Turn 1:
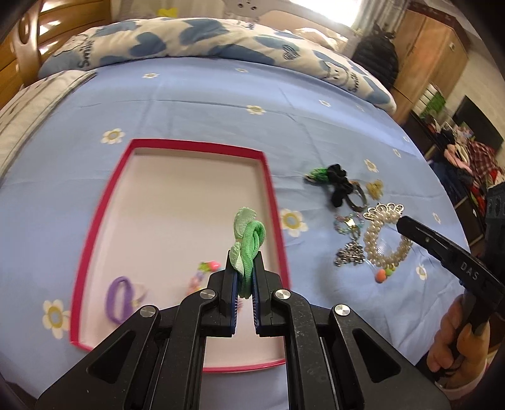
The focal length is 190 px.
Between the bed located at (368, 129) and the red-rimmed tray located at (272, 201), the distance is 63 centimeters.
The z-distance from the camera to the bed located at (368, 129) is 59 centimeters.
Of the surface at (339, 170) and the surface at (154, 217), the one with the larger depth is the surface at (339, 170).
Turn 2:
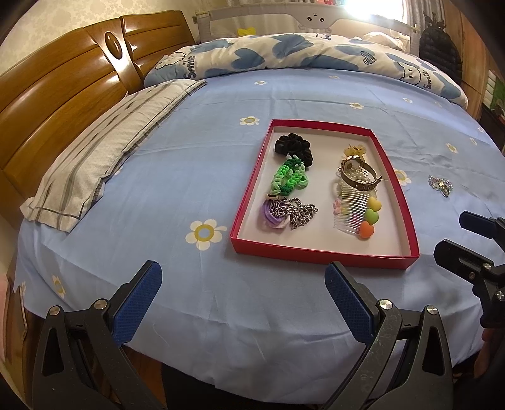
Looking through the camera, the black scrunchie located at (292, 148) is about 29 centimeters away.
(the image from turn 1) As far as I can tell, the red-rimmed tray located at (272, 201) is 25 centimeters from the camera.
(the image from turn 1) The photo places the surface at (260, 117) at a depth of 40 centimeters.
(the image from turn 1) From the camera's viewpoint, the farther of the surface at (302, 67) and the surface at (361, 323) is the surface at (302, 67).
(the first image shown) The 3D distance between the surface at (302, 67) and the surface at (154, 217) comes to 86 centimeters.
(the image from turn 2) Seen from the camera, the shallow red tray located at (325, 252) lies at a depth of 17 centimeters.
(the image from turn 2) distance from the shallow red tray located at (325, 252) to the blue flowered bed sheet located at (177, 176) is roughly 26 centimeters
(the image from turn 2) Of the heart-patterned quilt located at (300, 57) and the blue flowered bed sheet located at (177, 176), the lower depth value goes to the blue flowered bed sheet.
